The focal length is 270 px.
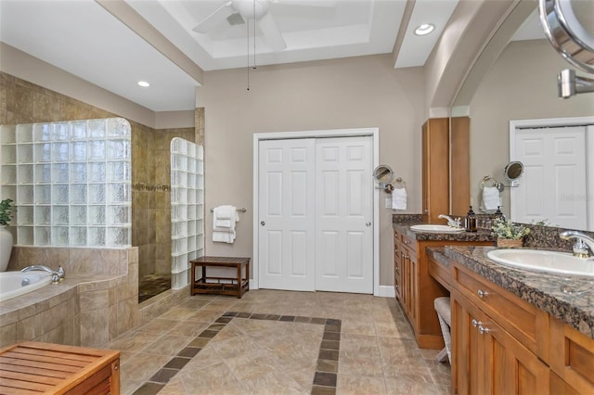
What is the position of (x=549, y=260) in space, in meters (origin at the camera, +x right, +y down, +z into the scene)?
(1.16, 0.29, 1.26)

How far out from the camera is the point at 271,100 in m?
3.62

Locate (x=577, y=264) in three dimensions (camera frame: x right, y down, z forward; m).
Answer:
(1.19, 0.28, 1.16)

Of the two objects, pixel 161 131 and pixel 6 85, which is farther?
pixel 161 131

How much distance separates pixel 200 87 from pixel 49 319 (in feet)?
9.97

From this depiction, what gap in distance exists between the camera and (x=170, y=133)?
15.5 ft

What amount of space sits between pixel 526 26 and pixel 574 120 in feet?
2.46

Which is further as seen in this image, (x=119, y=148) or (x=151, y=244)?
(x=151, y=244)

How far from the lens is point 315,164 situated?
3.54m

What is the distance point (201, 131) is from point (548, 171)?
3623 millimetres

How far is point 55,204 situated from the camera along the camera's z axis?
2641 mm

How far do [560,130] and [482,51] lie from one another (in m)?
1.02

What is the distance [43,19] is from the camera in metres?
2.38

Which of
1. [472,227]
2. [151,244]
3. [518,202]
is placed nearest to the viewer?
[518,202]

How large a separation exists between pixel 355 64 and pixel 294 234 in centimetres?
228

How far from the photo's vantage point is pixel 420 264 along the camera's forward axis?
7.02ft

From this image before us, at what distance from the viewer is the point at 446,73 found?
2535 millimetres

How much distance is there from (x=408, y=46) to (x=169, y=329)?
365cm

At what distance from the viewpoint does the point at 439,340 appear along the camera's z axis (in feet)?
7.04

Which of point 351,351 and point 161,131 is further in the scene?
point 161,131

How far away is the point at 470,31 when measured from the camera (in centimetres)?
205

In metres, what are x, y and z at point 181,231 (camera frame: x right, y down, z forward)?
(-1.41, 0.41, 3.34)

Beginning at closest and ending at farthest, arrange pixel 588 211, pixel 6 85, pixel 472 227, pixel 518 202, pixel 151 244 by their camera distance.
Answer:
pixel 588 211 → pixel 518 202 → pixel 472 227 → pixel 6 85 → pixel 151 244
